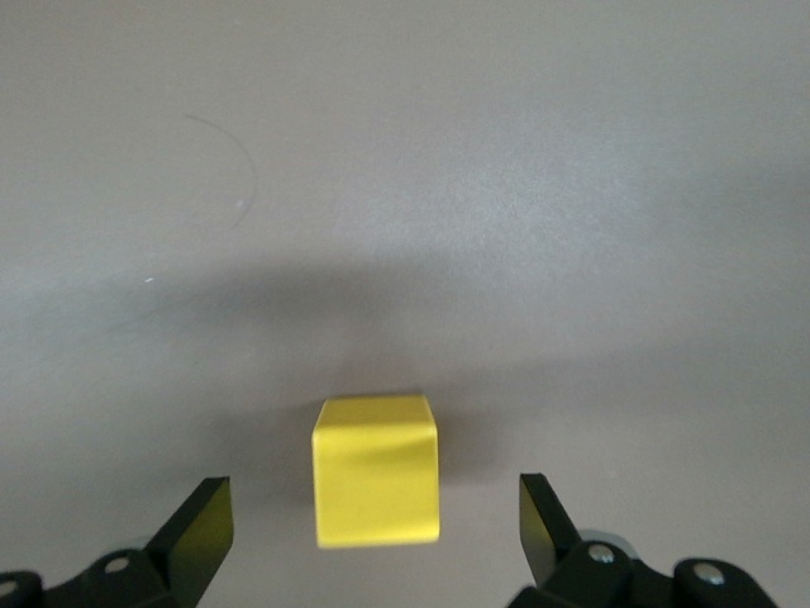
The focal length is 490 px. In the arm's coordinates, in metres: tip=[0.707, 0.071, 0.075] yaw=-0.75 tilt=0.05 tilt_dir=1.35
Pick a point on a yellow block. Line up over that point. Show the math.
Yellow block: at (375, 443)
Spot straight below the gripper: (381, 452)
Error right in the picture ≈ -0.003 m
Error up in the picture ≈ 0.003 m
Picture right, in the arm's axes = (cos(yaw), sin(yaw)) = (cos(-0.75), sin(-0.75)) = (0.732, -0.682)
Picture up, in the arm's axes = (-sin(yaw), cos(yaw)) = (0.682, 0.732)
Move = error right · picture right + error up · picture up = -0.003 · (0.732, -0.682) + 0.003 · (0.682, 0.732) = (0.000, 0.004) m
Target = tip + move = (0.707, 0.071) + (0.000, 0.004) = (0.707, 0.075) m
Length of the move = √(0.000² + 0.004²) = 0.004 m
Already lined up (within 0.02 m)? 0.004 < 0.02, so yes
